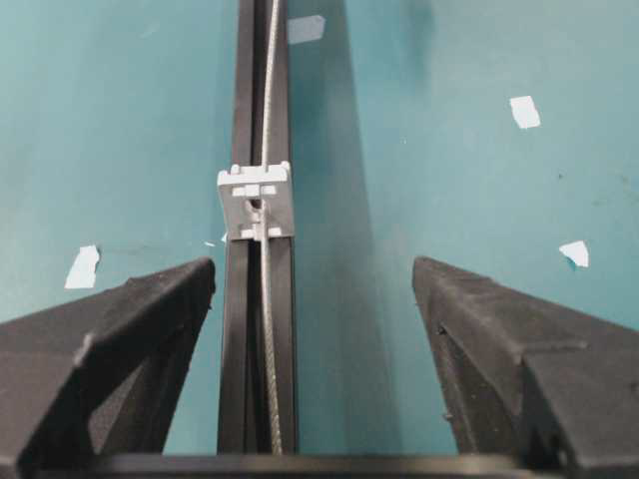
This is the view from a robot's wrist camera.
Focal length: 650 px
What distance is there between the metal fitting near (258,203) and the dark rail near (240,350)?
approx. 0.042 meters
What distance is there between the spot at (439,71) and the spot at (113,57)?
approx. 0.150 meters
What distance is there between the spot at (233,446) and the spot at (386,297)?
approx. 0.085 meters
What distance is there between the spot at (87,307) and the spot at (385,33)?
approx. 0.241 meters
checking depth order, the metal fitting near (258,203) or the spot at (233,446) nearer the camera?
the spot at (233,446)
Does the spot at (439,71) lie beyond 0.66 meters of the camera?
no
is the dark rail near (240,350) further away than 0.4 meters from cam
no
